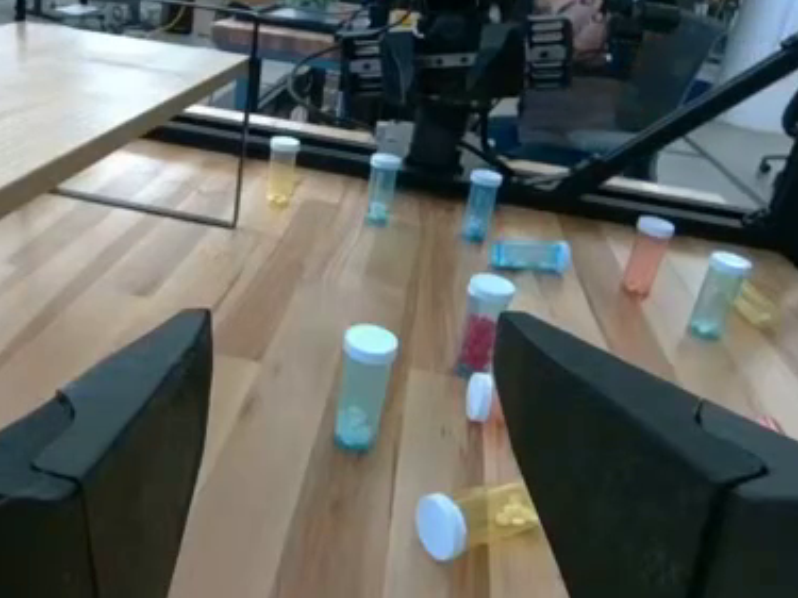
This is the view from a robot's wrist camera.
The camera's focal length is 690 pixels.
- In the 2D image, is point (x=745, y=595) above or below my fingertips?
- Below.
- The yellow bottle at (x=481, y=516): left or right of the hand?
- Right.
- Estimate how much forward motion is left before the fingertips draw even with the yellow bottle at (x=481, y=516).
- 0.158m.
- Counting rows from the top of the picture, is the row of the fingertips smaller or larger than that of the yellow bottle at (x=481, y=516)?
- Smaller.
